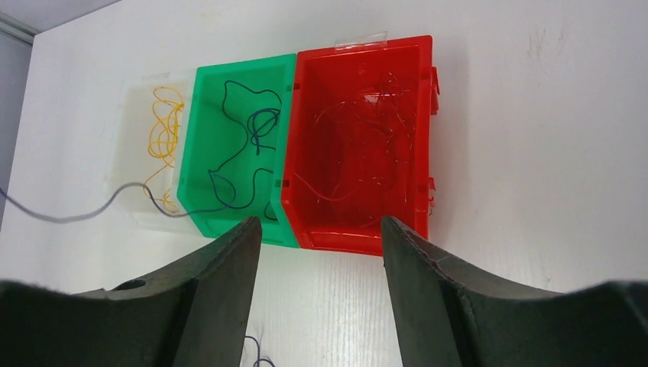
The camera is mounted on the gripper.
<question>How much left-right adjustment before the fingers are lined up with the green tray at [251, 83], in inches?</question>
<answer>Compared with the fingertips, the green tray at [251, 83] sits off to the side by 3 in left.</answer>
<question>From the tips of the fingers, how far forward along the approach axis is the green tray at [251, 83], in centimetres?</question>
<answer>Projected onto the approach axis, the distance from the fingertips to the green tray at [251, 83] comes to 22 cm.</answer>
